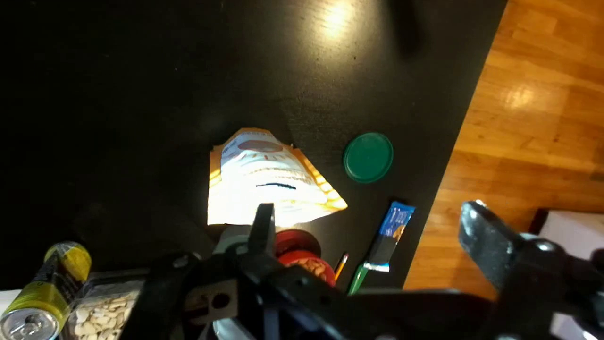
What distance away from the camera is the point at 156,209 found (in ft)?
1.649

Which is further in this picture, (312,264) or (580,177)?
(580,177)

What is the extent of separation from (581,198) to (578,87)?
690 mm

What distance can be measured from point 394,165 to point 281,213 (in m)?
0.283

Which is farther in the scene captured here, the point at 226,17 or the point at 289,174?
the point at 226,17

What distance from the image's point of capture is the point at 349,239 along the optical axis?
625 millimetres

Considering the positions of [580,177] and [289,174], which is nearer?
[289,174]

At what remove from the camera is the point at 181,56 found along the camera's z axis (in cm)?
44.0

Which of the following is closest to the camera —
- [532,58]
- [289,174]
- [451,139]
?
[289,174]

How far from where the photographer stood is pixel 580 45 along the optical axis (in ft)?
5.280

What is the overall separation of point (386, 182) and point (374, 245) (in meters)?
0.126

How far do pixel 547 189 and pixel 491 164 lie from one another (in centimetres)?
45.6

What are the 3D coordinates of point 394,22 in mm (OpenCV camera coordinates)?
(132, -217, 503)

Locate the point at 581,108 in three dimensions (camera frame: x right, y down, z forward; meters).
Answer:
(1.403, -0.322, 1.750)

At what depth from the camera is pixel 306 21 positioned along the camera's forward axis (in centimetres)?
46.8

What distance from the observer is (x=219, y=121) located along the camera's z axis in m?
0.482

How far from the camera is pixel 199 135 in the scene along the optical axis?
0.482 metres

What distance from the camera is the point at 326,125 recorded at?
532 mm

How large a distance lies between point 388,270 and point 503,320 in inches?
25.23

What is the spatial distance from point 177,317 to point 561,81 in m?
2.064

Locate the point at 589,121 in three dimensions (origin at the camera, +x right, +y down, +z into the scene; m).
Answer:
(1.479, -0.265, 1.794)

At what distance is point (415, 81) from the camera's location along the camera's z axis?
1.797 feet

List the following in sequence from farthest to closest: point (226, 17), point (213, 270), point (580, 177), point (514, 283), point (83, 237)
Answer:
point (580, 177) > point (83, 237) > point (226, 17) > point (213, 270) > point (514, 283)
